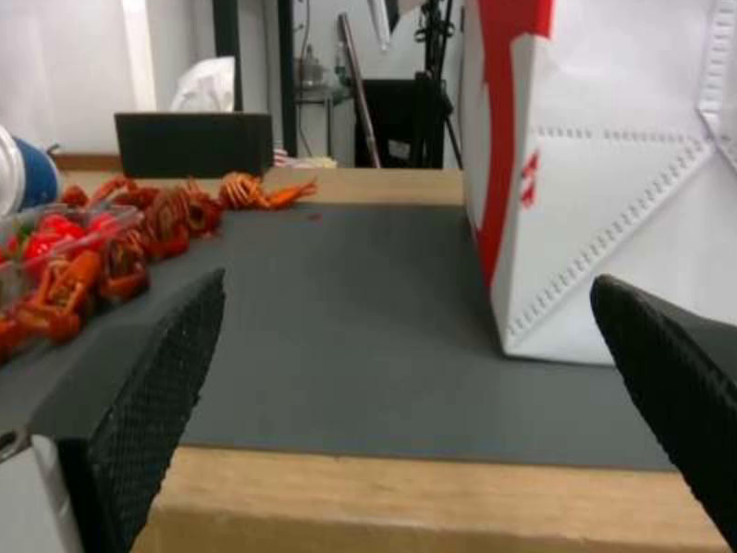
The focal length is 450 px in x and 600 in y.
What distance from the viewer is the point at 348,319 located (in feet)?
0.996

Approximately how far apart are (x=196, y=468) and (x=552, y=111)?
0.678 feet

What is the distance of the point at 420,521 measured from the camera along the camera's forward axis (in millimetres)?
167

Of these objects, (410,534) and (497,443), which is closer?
(410,534)

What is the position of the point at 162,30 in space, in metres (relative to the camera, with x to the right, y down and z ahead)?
(-0.385, -0.345, 0.834)

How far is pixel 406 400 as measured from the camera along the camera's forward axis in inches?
9.00

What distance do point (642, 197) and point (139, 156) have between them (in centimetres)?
72.0

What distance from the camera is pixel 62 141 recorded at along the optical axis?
807 mm

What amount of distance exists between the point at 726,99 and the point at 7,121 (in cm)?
107.7

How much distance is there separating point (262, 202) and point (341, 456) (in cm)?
39.3

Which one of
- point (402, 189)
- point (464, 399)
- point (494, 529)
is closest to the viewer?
point (494, 529)

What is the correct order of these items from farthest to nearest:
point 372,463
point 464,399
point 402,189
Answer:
point 402,189 → point 464,399 → point 372,463

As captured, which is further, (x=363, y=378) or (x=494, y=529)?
(x=363, y=378)

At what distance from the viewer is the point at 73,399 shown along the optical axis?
0.249 ft

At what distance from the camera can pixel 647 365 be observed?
0.318ft

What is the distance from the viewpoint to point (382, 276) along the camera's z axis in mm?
371

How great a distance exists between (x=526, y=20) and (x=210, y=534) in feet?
0.743

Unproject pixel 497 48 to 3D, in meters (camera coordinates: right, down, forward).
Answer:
(0.076, -0.101, 0.265)

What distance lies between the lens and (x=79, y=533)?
73 mm

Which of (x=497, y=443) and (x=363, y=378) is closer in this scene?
(x=497, y=443)

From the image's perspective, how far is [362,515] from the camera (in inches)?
6.70

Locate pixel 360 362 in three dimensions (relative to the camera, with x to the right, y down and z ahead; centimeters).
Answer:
(-0.5, 3.7, 25.8)

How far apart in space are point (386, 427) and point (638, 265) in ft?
0.484
